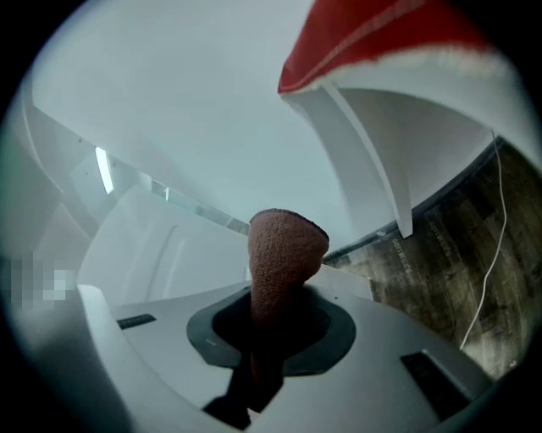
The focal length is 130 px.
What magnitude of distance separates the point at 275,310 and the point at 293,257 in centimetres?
3.9

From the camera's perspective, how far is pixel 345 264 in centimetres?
61.7

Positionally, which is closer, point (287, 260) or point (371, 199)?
point (287, 260)

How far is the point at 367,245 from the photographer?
1.811 ft

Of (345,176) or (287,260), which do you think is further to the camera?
(345,176)

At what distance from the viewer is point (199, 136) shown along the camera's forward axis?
22.8 cm

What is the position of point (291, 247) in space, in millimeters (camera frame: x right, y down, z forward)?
(11, 18, 76)

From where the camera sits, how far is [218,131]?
0.223 metres

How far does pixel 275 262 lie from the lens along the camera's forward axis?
0.075 meters

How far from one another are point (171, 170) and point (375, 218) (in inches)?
27.25

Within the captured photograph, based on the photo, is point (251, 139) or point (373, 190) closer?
point (251, 139)

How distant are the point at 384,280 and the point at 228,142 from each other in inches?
30.15

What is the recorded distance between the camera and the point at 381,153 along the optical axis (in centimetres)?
18.9

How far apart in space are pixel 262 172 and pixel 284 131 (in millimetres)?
107

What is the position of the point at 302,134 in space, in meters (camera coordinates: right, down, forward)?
(0.059, -0.167, 0.229)

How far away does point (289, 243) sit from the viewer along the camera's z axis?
0.076 meters

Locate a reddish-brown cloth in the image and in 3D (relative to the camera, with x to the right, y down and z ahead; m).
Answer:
(286, 246), at (0.008, 0.018, 0.076)

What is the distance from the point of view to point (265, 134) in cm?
23.2
